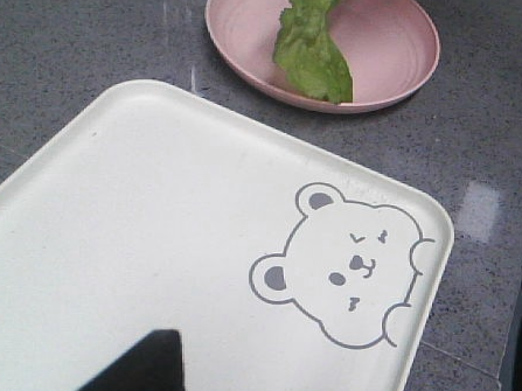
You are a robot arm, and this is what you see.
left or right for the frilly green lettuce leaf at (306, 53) I'm going with left.
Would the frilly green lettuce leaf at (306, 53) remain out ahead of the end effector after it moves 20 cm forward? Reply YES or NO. YES
